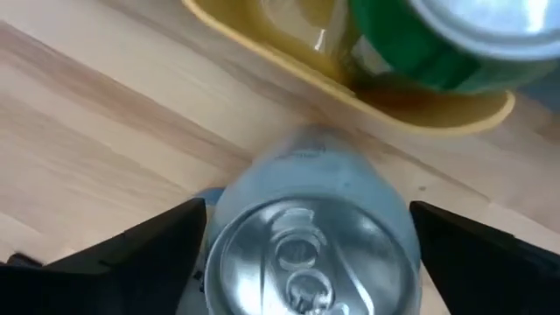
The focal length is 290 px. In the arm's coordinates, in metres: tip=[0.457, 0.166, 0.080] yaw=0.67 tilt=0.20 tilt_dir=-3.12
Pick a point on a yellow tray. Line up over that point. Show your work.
Yellow tray: pixel (465, 113)
Where the gripper would land: (307, 208)
Gap right in the picture ≈ 0.056 m
Gap up in the picture ≈ 0.036 m
Picture right, in the arm's axes = (cos(yaw), sin(yaw)) = (cos(0.67), sin(0.67)) = (0.784, 0.621)
Picture up, in the arm's axes = (-sin(yaw), cos(yaw)) = (-0.621, 0.784)
Move = gap right × picture right + gap up × picture up = 0.056 × (0.784, 0.621) + 0.036 × (-0.621, 0.784) = (0.022, 0.063) m
Goal = tip + move = (0.457, 0.166) + (0.022, 0.063) = (0.479, 0.229) m
Distance to move = √(0.022² + 0.063²) = 0.067 m
Lined up already (within 0.02 m)? 0.067 ≥ 0.02, so no
